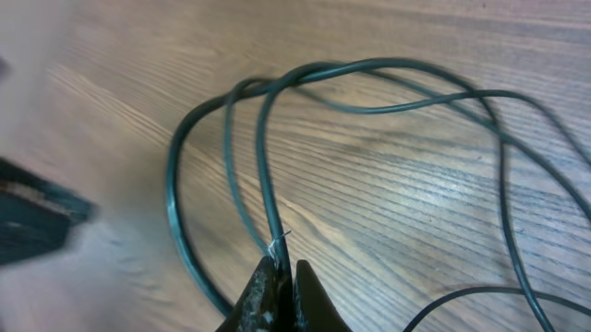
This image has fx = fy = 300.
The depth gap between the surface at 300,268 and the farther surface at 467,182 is 13.8 cm.
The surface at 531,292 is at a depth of 19.1 cm.
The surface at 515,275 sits 19.7 cm from the camera.
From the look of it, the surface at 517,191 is 20.6 cm from the camera.
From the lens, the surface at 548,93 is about 21.1 cm away.
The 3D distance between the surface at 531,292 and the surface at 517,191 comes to 6.6 cm.
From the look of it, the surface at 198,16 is 43.0 cm from the camera.
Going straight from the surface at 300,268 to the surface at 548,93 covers 23.4 cm.
